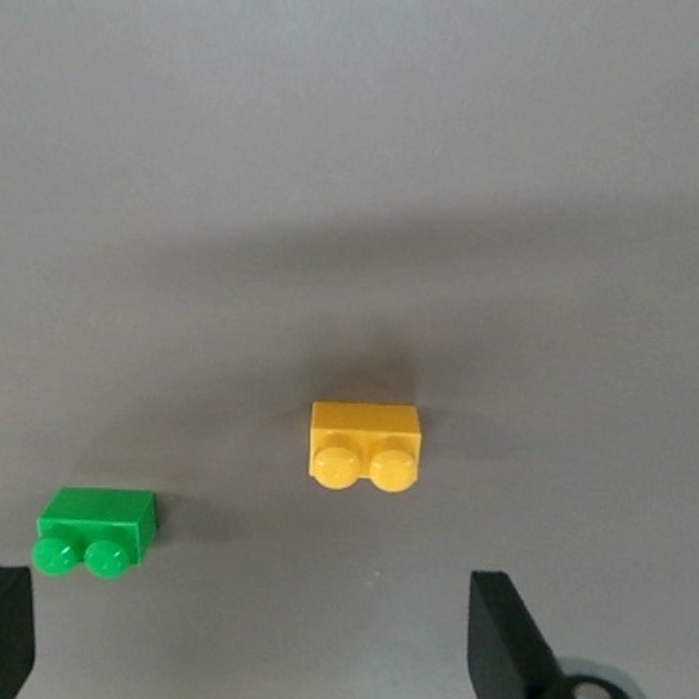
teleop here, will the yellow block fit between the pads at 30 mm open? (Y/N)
N
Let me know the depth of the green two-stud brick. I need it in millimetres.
441
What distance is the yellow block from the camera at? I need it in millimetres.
418
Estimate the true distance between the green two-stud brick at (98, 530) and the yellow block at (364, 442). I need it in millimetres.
169
